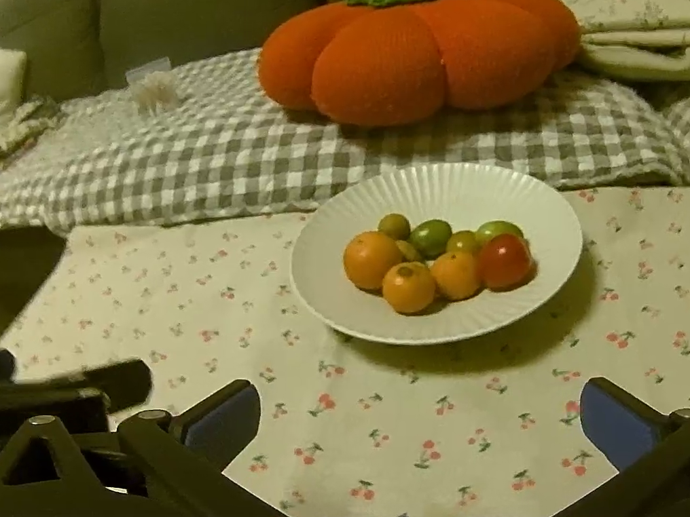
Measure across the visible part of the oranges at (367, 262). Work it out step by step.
Actual size ≈ 4.1 cm
Endpoints: (352, 283), (387, 236)
Apparent size = sqrt((387 - 352)^2 + (283 - 236)^2) = 59 px
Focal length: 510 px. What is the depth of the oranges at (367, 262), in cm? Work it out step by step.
Depth = focal length * actual size / apparent size = 510 * 4.1 / 59 = 35.4 cm
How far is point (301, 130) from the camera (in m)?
0.50
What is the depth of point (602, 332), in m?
0.32
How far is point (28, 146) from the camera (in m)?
0.76
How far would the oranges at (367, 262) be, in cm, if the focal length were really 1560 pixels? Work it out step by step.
Depth = focal length * actual size / apparent size = 1560 * 4.1 / 59 = 108.4 cm
